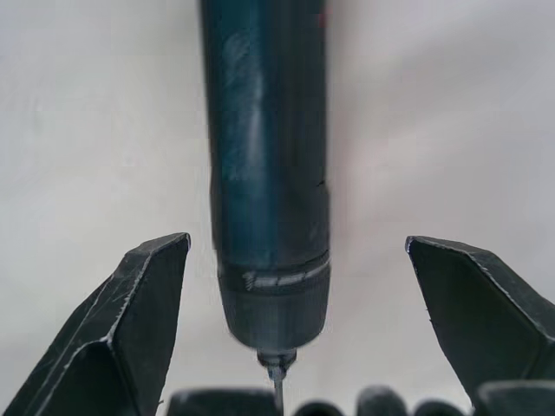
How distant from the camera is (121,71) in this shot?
0.106m

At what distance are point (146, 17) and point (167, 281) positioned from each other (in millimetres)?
78

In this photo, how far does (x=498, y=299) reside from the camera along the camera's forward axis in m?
0.066

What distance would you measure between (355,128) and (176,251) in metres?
0.067

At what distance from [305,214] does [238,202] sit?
0.062 feet

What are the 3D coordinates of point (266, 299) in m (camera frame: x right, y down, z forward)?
(-0.003, 0.026, 0.093)

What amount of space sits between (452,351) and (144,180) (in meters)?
0.106

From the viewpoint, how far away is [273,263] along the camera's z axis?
0.091m

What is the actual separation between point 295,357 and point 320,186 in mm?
54

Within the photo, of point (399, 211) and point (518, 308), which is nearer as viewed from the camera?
point (518, 308)

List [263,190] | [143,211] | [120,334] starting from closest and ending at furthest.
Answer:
[120,334]
[263,190]
[143,211]

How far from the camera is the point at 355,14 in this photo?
3.89 inches

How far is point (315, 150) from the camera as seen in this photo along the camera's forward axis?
0.092 meters

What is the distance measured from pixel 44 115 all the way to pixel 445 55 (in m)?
0.131

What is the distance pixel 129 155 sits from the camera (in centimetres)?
11.5

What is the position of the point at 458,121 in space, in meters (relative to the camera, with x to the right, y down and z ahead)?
(0.057, -0.027, 0.106)

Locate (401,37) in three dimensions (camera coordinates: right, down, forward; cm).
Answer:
(3.6, -5.0, 9.9)

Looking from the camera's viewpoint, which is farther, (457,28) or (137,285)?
(457,28)

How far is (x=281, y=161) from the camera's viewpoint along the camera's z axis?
0.088 m

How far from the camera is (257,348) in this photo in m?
0.098

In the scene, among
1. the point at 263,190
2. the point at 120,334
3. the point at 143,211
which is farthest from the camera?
the point at 143,211

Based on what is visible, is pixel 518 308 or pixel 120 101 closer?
pixel 518 308

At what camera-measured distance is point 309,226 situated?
0.095 metres
